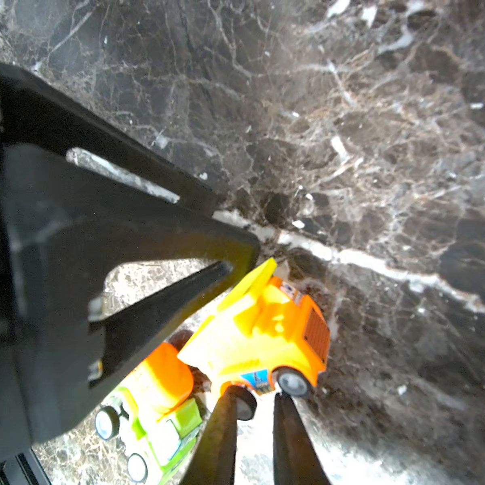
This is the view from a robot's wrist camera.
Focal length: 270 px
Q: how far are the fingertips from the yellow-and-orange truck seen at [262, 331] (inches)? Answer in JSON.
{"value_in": 1.1}

